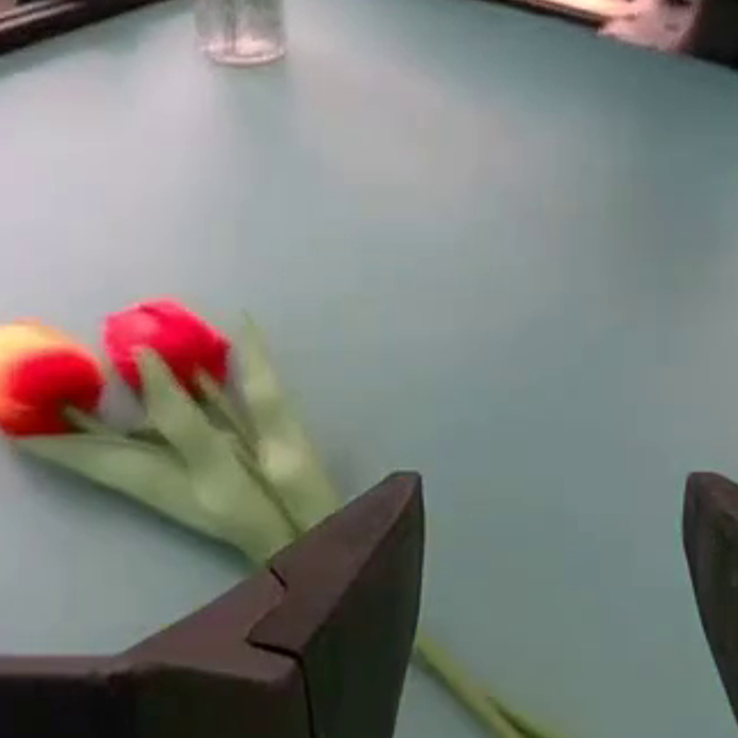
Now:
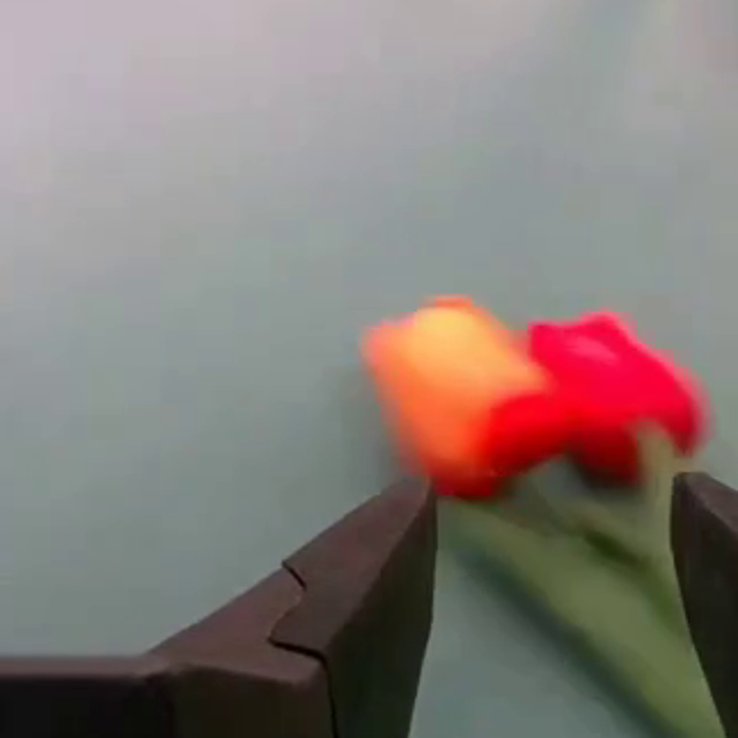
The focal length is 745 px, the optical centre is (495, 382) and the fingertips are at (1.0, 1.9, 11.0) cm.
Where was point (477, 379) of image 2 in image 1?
[11, 352]
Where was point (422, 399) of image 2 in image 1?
out of view
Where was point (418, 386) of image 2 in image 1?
out of view
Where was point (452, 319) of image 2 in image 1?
[7, 327]
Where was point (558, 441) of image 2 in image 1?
[82, 376]
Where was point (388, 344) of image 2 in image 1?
out of view
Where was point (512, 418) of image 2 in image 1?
[27, 372]
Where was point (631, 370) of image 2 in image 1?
[168, 328]
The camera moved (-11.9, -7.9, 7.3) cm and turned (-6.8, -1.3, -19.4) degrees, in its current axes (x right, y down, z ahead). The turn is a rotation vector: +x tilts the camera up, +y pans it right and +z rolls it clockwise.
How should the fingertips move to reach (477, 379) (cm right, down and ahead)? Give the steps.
In image 1: (11, 352)
Lens distortion: small
Corrected for the turn = (11, 352) rotated by (6.8, 1.3, 19.4) degrees = (75, 106)
Shift in x = 75 − 477 = -402 px
Pixels from centre = 75 − 495 = -420 px
Depth = (focal length × move right − pixels from centre × move ahead) / shift = (745 × (-11.9) − (-420) × 7.3) / (-402) = (-8865.5 − (-3066)) / (-402) = -5799.5 / (-402) = 14.4 cm
Right of the camera = (x − centre x) × depth / focal length = (477 − 495) × 14.4 / 745 = -0.3 cm
Down from the camera = (y − centre y) × depth / focal length = (379 − 382) × 14.4 / 745 = -0.1 cm
Offset = (right, down, depth) − fingertips = (-0.3, -0.1, 14.4) − (1.0, 1.9, 11.0) = (-1.3, -2.0, 3.4) cm
Would closing now pinch that exact spot? no
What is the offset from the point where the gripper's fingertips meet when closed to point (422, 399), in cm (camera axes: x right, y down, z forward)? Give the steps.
In image 1: out of view, so can't triangulate
Estimated depth ≈ 14.5 cm
Right of the camera = (x − centre x) × depth / focal length = (422 − 495) × 14.5 / 745 = -1.4 cm
Down from the camera = (y − centre y) × depth / focal length = (399 − 382) × 14.5 / 745 = 0.3 cm
Offset = (right, down, depth) − fingertips = (-1.4, 0.3, 14.5) − (1.0, 1.9, 11.0) = (-2.4, -1.6, 3.5) cm
Would closing now pinch that exact spot? no
